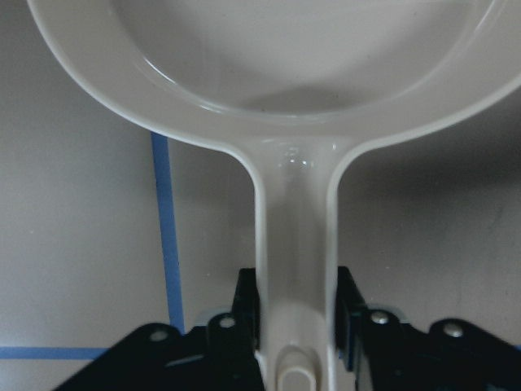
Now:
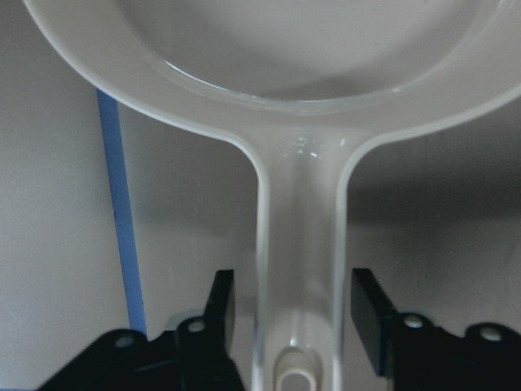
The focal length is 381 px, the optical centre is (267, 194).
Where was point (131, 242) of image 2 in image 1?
[170, 207]
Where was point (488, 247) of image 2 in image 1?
[480, 211]
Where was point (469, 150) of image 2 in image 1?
[463, 127]
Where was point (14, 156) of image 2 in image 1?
[69, 131]
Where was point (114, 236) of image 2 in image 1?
[155, 202]
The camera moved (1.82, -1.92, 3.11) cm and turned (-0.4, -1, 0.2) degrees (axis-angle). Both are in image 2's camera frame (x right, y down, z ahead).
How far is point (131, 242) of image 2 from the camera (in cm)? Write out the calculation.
Same point in image 1: (170, 207)
Lens distortion: small
With the camera's turn undone = (170, 207) rotated by (0.4, 1, -0.2) degrees = (177, 205)
Disparity in x = 177 − 131 = 46 px
Pixels from centre = 177 − 267 = -90 px
Depth = (focal length × move right − pixels from centre × move ahead) / disparity = (381 × 1.82 − (-90) × 3.11) / 46 = (693.42 − (-279.9)) / 46 = 973.32 / 46 = 21.2 cm
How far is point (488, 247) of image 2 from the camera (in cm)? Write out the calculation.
Same point in image 1: (480, 211)
Lens distortion: small
With the camera's turn undone = (480, 211) rotated by (0.4, 1, -0.2) degrees = (489, 208)
Disparity in y = 208 − 247 = -39 px
Pixels from centre = 208 − 194 = 14 px
Depth = (focal length × move down − pixels from centre × move ahead) / disparity = (381 × (-1.92) − 14 × 3.11) / (-39) = (-731.52 − 43.54) / (-39) = -775.06 / (-39) = 19.9 cm
